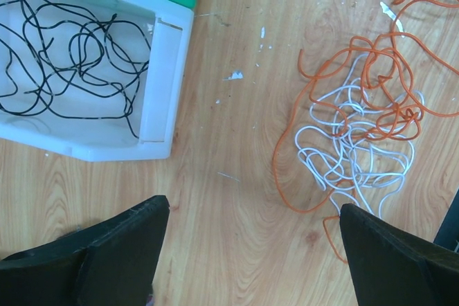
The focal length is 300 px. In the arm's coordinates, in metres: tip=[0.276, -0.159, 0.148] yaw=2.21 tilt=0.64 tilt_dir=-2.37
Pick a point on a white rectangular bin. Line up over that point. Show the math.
White rectangular bin: at (5, 74)
Going straight down, the gripper lands at: (270, 154)
Error right in the image ≈ -0.242 m
Error up in the image ≈ 0.070 m
Image right, in the arm's axes = (cos(yaw), sin(yaw)) = (cos(2.21), sin(2.21)) = (-0.597, 0.803)
Image up, in the arm's axes = (-sin(yaw), cos(yaw)) = (-0.803, -0.597)
Move = error right · image right + error up · image up = -0.242 · (-0.597, 0.803) + 0.070 · (-0.803, -0.597) = (0.088, -0.236) m
Goal = tip + move = (0.276, -0.159) + (0.088, -0.236) = (0.364, -0.395) m
Distance to move = √(0.088² + (-0.236)²) = 0.252 m
Lined up before the move (within 0.02 m)? 0.252 ≥ 0.02, so no
